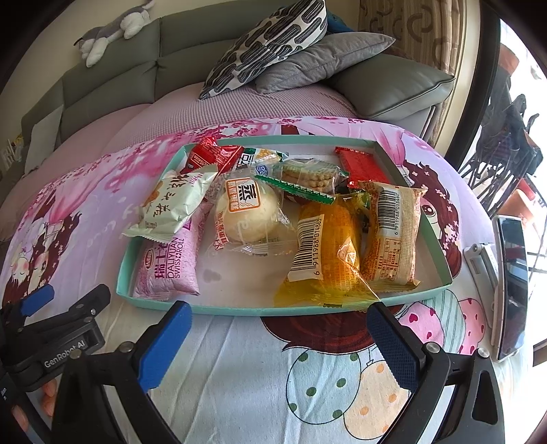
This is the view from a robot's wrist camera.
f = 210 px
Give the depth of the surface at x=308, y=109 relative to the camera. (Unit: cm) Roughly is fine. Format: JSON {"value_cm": 41}
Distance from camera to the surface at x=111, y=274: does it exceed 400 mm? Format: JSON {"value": false}
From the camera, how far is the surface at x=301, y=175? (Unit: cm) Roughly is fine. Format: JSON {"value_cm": 16}
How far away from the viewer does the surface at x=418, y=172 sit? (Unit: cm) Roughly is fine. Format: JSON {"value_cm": 26}
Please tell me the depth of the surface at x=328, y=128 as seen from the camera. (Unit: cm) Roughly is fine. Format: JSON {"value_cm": 33}
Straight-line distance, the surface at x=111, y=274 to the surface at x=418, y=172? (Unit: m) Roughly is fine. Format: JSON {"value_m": 0.44}
